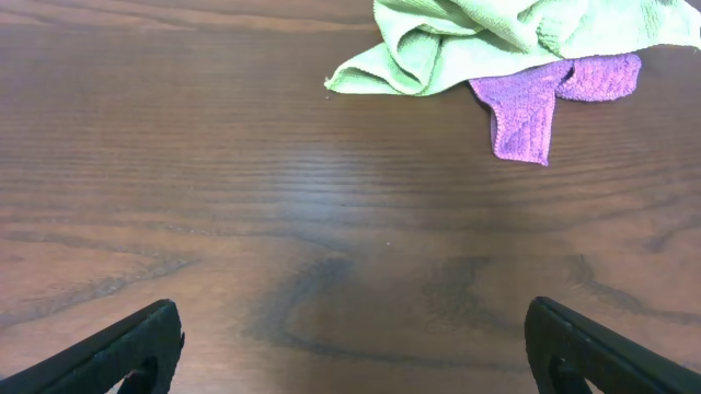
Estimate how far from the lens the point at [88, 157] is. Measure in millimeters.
roughly 210 mm
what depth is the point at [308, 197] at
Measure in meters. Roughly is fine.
roughly 0.21 m
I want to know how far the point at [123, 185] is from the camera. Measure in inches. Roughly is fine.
roughly 8 in
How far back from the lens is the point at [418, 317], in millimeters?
roughly 180 mm
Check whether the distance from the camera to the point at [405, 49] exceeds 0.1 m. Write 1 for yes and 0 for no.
1
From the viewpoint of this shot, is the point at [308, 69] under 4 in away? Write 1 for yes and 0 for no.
0
